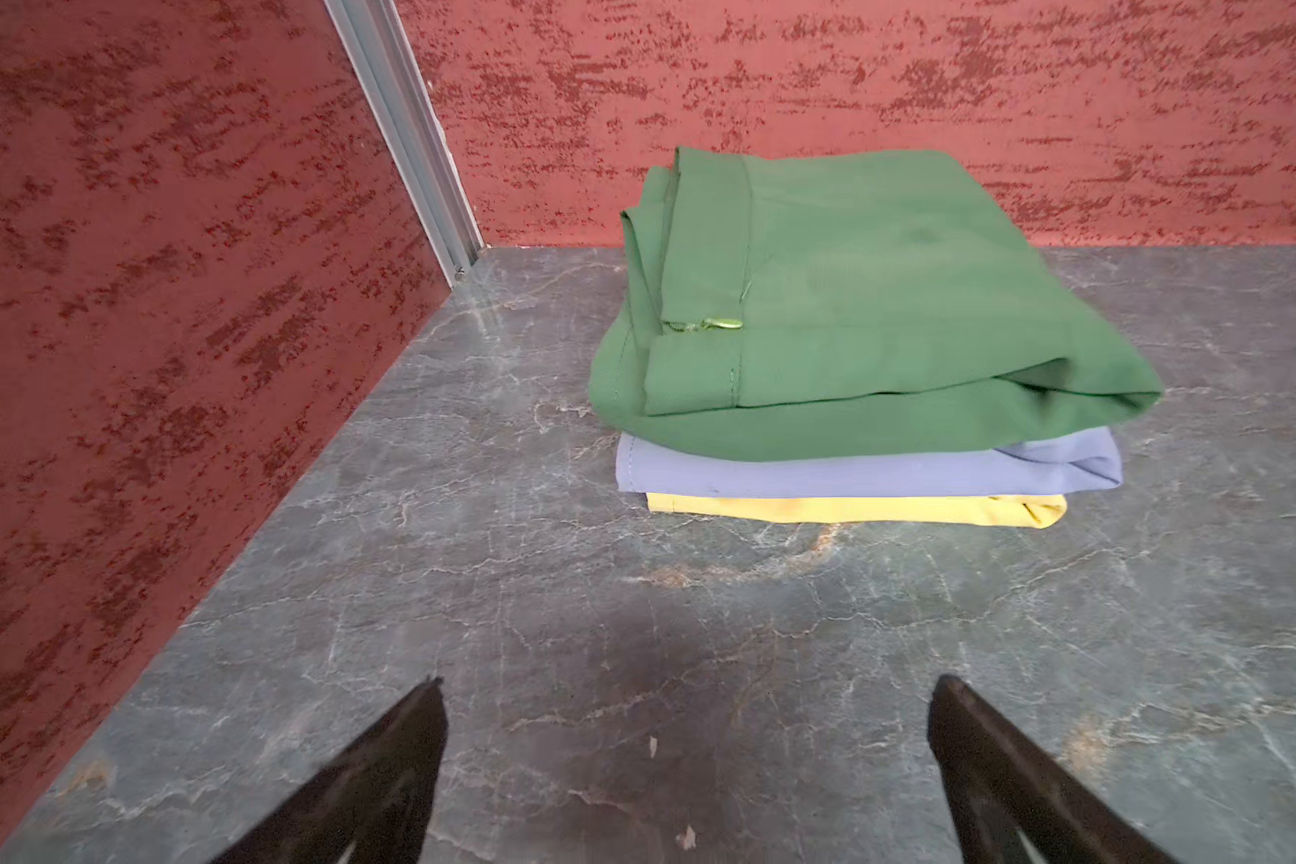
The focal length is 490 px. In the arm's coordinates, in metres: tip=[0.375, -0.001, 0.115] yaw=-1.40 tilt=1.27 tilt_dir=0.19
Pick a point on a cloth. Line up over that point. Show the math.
Cloth: pixel (848, 315)
Where the gripper would land: (703, 822)
Offset right in the image ≈ 0.065 m
Offset up in the image ≈ 0.132 m
Image right, in the arm's axes = (cos(yaw), sin(yaw)) = (cos(-1.40), sin(-1.40)) = (0.170, -0.985)
Image up, in the arm's axes = (-sin(yaw), cos(yaw)) = (0.985, 0.170)
Move = offset right × image right + offset up × image up = 0.065 × (0.170, -0.985) + 0.132 × (0.985, 0.170) = (0.141, -0.042) m
Target = tip + move = (0.375, -0.001) + (0.141, -0.042) = (0.516, -0.043) m
Length of the move = √(0.141² + (-0.042)²) = 0.147 m
Lined up before moving (within 0.02 m)? 0.147 ≥ 0.02, so no
